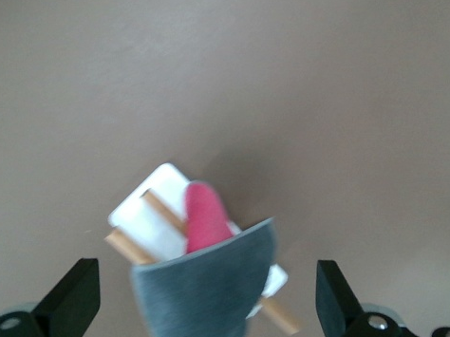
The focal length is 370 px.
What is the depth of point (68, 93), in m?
0.460
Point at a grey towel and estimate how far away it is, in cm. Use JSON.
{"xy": [197, 296], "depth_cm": 19.5}
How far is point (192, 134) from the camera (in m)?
0.487
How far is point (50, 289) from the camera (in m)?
0.471
